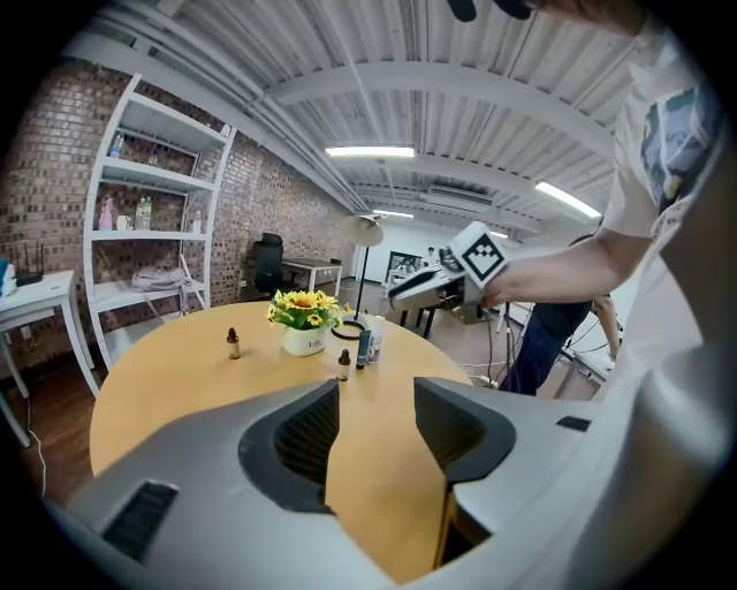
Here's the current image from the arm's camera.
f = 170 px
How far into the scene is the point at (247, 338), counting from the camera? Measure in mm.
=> 460 millimetres.
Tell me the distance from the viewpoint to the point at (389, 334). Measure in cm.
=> 71.2 centimetres.
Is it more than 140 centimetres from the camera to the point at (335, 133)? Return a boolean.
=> True
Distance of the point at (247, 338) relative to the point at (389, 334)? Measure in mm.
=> 527 millimetres.
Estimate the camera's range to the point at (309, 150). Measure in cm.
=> 227.4 centimetres.
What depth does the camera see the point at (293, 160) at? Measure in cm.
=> 243.9 centimetres.
